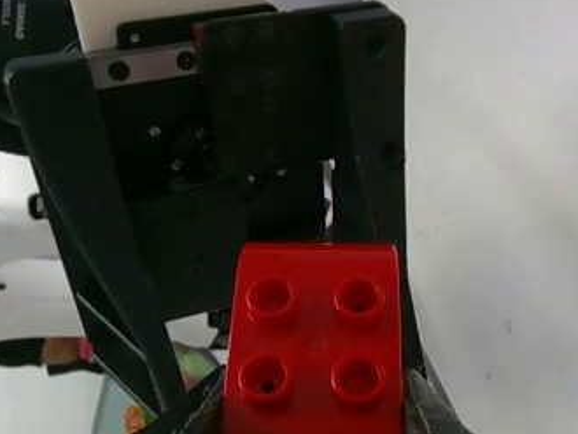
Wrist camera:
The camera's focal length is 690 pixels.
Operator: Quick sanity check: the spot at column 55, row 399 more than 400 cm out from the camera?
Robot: no
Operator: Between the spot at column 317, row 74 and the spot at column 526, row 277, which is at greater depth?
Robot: the spot at column 526, row 277
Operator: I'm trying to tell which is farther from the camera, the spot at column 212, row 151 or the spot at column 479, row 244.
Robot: the spot at column 479, row 244
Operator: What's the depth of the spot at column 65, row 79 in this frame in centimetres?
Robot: about 18.9 cm
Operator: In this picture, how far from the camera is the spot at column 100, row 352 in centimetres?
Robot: about 23.5 cm
